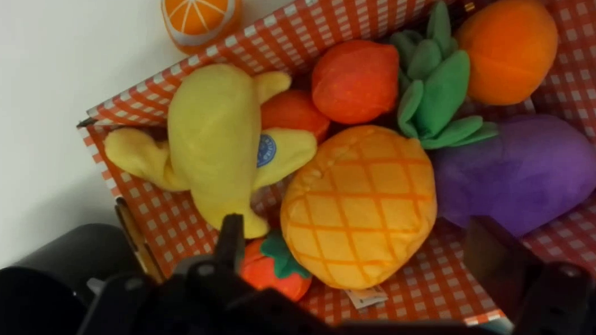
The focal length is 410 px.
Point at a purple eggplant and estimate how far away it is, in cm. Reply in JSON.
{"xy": [524, 170], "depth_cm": 21.0}
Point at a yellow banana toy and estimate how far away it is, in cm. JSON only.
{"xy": [215, 141], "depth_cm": 19.7}
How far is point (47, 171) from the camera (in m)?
0.35
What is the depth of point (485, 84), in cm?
21.8
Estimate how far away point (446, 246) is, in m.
0.26
